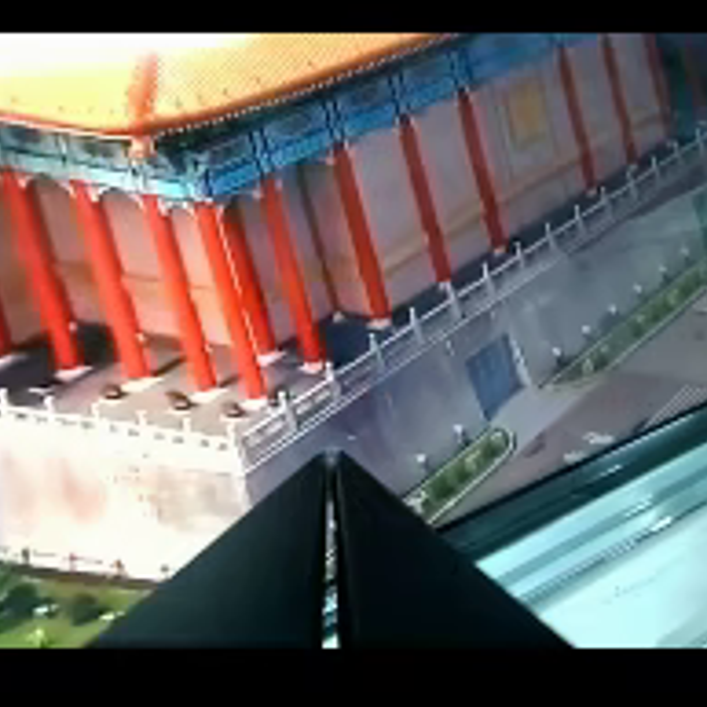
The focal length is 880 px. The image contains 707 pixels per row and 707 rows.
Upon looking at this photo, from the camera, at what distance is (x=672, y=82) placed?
58.4 centimetres

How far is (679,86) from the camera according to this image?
587 millimetres

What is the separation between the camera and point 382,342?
1.552ft

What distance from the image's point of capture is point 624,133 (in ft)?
1.85

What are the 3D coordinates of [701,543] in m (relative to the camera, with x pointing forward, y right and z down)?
(0.589, 0.227, 0.125)

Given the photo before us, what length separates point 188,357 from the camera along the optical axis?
41.8cm

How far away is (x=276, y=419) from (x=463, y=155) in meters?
0.18

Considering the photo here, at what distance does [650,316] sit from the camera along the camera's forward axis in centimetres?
57.4

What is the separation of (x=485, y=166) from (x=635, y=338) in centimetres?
15.4

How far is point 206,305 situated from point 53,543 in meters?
0.13

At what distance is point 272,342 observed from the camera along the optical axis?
441 millimetres

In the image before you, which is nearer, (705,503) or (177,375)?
(177,375)

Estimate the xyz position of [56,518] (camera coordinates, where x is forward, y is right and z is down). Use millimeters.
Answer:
(388, -133, 74)

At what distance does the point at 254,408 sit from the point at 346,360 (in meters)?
0.06

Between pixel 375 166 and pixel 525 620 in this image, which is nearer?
pixel 525 620

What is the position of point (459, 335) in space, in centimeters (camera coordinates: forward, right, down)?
(49.9, 5.9, -1.0)

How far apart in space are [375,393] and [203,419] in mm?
98

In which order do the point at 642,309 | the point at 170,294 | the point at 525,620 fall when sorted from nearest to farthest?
1. the point at 525,620
2. the point at 170,294
3. the point at 642,309

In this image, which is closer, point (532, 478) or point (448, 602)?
point (448, 602)

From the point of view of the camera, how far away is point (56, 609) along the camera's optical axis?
0.39 meters

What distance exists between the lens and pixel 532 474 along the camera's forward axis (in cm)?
52.6

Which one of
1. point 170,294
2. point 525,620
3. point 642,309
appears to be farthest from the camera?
point 642,309

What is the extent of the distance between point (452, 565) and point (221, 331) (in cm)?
30.8
